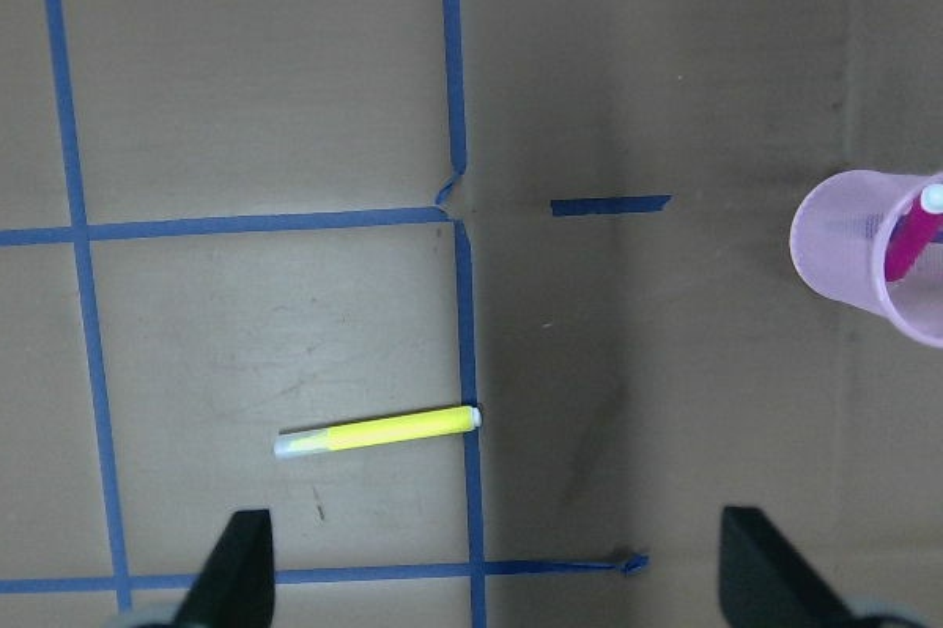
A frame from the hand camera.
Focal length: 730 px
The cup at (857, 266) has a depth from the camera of thirty-eight centimetres.
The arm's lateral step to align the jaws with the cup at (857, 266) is twenty centimetres to the right.
